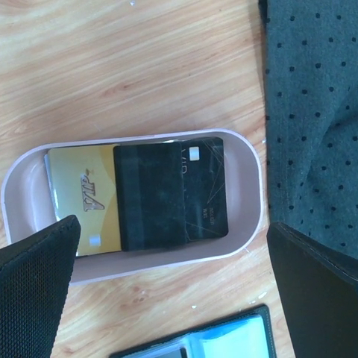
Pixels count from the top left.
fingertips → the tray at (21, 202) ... 15cm.
